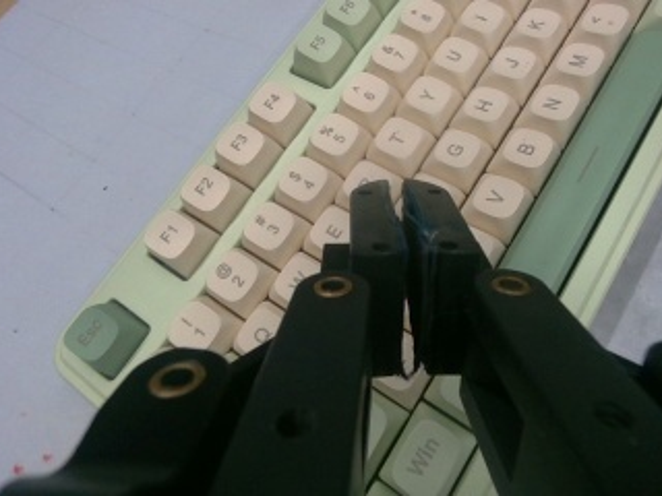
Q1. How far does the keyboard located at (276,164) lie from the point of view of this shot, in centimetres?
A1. about 16.0 centimetres

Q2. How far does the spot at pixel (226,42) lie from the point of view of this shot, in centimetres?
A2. about 23.8 centimetres

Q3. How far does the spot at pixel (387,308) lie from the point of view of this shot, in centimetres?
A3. about 8.4 centimetres

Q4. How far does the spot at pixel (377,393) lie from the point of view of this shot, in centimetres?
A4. about 12.0 centimetres

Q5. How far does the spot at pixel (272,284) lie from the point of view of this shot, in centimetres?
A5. about 14.3 centimetres

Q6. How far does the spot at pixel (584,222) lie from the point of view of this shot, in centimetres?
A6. about 12.1 centimetres

